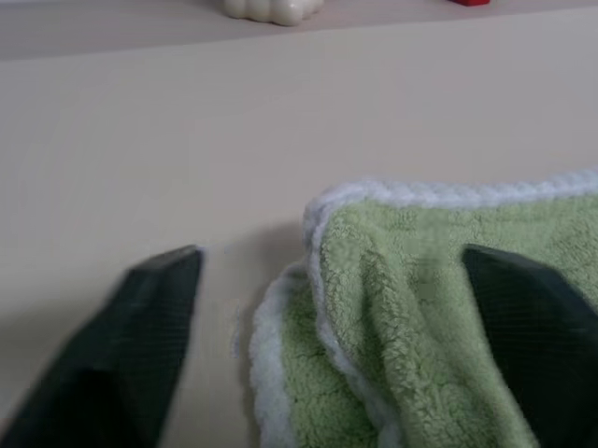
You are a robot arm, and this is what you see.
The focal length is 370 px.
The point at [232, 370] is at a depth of 3.8 inches.
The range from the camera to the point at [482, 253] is 3.4 inches.
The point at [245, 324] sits 4.2 inches from the camera.
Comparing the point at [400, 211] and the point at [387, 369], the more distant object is the point at [400, 211].
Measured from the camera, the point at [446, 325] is 3.7 inches away.
